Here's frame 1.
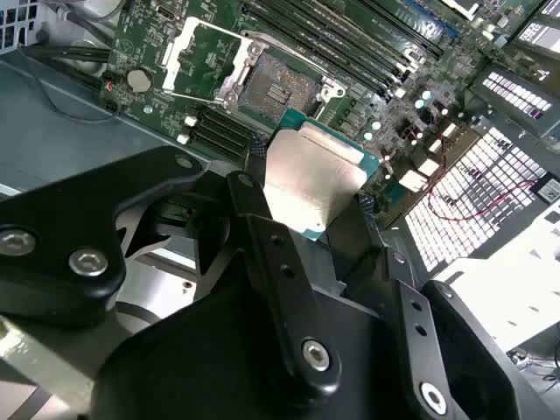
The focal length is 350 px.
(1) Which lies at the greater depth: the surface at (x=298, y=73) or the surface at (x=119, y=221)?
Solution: surface at (x=298, y=73)
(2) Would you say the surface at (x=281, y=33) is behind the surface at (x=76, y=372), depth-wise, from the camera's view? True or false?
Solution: True.
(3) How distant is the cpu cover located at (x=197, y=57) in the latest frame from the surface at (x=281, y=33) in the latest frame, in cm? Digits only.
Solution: 7.5
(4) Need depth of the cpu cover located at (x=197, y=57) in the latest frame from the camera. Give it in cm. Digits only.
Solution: 29.6
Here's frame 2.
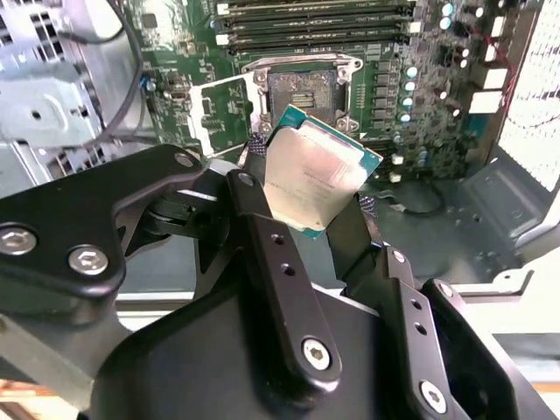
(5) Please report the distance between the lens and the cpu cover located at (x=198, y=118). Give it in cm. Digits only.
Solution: 27.7
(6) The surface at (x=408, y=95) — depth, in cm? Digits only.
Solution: 30.5
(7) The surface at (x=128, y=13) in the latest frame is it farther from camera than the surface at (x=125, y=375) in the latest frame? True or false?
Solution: True.
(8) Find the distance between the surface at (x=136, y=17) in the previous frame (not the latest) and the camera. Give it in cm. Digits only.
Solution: 27.9
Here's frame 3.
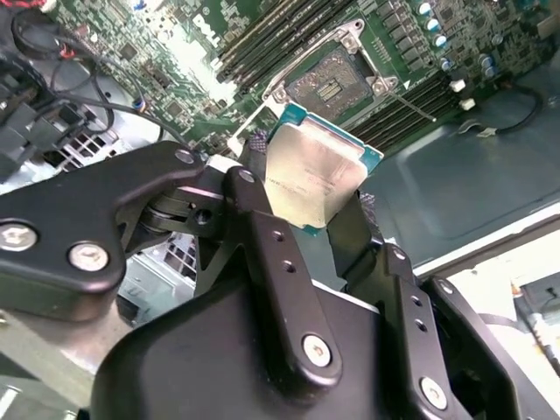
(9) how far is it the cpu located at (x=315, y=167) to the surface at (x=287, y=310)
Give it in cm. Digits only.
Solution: 8.6
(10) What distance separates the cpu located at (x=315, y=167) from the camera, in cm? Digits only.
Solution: 14.3
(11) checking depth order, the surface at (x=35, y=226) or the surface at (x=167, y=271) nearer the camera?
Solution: surface at (x=35, y=226)
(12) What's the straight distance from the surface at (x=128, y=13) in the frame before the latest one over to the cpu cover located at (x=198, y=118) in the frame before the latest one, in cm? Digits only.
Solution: 10.2
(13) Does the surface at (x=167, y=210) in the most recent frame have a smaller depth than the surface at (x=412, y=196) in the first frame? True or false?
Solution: True.
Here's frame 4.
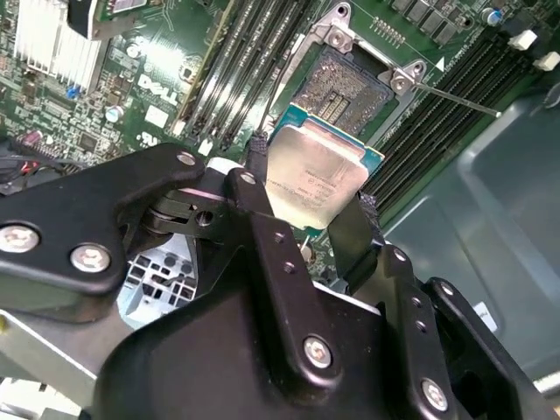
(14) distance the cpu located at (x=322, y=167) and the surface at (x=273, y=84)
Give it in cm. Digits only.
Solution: 9.5
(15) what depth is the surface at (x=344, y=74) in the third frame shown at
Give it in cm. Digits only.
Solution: 29.2
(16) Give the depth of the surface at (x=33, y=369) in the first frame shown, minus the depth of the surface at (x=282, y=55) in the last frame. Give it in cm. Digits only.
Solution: -14.4
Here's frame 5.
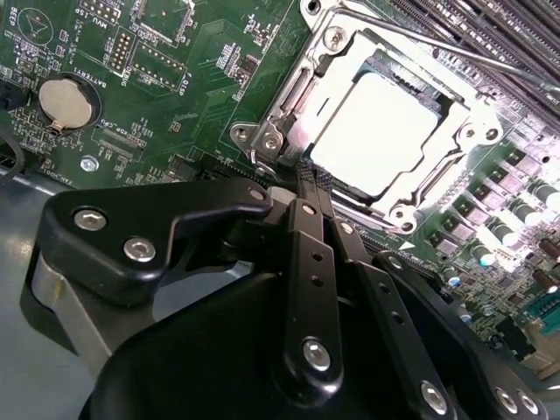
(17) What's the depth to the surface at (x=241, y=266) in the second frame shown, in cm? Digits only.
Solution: 8.7
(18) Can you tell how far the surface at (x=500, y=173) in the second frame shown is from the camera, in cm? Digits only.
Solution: 27.9
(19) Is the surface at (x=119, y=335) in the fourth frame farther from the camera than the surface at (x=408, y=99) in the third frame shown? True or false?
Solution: False.
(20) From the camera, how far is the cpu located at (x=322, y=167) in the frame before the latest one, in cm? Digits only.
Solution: 14.2
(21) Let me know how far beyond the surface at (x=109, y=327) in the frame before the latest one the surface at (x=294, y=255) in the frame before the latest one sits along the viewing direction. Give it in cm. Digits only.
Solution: 2.0
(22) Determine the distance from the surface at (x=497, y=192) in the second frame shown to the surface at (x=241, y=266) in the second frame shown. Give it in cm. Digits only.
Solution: 25.6
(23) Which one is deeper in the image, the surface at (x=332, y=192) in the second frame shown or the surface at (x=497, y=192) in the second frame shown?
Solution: surface at (x=497, y=192) in the second frame shown
